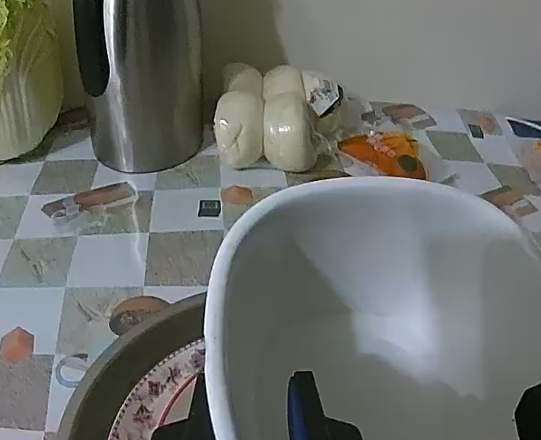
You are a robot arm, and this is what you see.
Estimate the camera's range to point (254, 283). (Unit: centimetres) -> 12.4
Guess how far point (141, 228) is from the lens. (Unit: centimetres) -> 39.9
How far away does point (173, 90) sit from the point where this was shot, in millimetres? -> 425
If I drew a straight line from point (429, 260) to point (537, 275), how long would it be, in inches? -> 1.5
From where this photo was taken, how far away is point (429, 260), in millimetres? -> 147
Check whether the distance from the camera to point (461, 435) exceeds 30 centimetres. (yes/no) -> no
